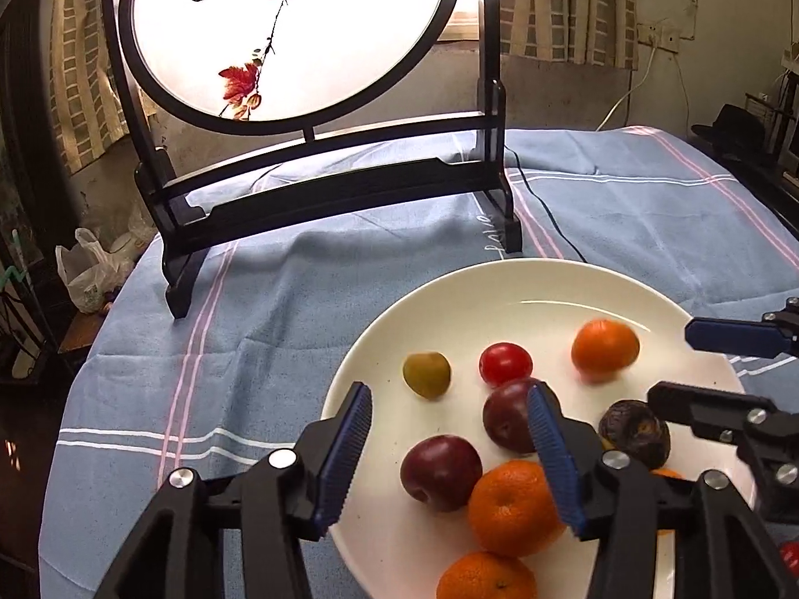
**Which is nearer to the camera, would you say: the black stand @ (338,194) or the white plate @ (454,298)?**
The white plate is nearer.

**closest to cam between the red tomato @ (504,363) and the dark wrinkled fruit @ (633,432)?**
The nearer one is the dark wrinkled fruit.

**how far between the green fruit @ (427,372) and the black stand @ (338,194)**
I get 21 cm.

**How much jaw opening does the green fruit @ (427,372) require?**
I'd put it at 3 cm.

